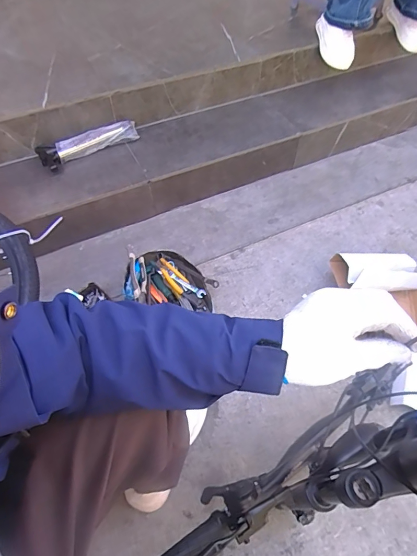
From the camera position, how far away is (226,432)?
0.912m

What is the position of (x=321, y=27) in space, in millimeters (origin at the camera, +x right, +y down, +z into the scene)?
(410, -909, 1353)

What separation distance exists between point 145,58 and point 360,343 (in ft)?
4.328

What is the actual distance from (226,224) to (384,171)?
64.9 cm

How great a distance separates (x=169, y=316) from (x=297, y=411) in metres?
0.673

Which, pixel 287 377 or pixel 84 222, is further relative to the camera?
pixel 84 222

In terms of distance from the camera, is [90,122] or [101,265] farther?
[90,122]

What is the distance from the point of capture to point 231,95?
1418mm

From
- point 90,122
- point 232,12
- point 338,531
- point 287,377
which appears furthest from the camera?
point 232,12

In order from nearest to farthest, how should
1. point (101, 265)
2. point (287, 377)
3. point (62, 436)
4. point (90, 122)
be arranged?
1. point (287, 377)
2. point (62, 436)
3. point (101, 265)
4. point (90, 122)

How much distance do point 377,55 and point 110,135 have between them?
1.124 metres

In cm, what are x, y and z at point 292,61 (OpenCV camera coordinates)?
(31.7, -81.4, 140.1)

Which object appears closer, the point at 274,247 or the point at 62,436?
the point at 62,436

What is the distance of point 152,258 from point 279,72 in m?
0.891

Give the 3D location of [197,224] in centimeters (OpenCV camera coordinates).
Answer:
(-3.7, -18.5, 129.8)

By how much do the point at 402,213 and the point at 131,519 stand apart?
121.8 cm

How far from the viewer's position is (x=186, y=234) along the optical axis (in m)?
1.273

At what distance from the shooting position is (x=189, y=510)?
0.817 m

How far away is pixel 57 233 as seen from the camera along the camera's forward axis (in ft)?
3.904

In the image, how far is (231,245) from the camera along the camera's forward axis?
4.049 ft

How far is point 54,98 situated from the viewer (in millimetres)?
1230

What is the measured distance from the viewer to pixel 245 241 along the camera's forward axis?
4.094 ft

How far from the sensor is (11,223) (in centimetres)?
108.7
